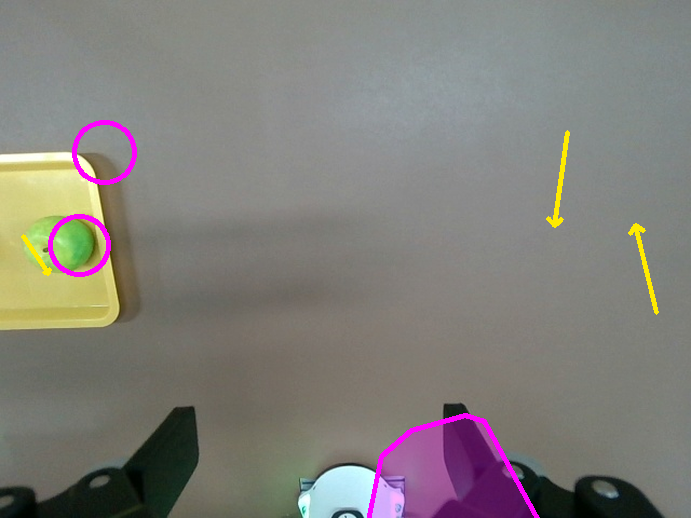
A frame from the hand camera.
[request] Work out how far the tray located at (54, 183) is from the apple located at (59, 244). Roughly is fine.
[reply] 0.11 meters
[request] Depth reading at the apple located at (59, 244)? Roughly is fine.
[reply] 0.57 meters
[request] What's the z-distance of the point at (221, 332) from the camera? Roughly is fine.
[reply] 0.68 meters
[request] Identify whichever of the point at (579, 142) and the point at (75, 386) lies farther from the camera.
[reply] the point at (75, 386)
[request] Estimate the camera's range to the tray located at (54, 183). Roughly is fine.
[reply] 0.62 meters
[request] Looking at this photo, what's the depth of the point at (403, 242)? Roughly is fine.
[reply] 0.63 meters
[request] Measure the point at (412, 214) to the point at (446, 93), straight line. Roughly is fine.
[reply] 0.17 meters
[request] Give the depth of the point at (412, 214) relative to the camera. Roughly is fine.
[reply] 0.62 meters
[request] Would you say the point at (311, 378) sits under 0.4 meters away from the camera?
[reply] no
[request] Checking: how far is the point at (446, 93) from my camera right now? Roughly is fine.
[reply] 0.57 meters
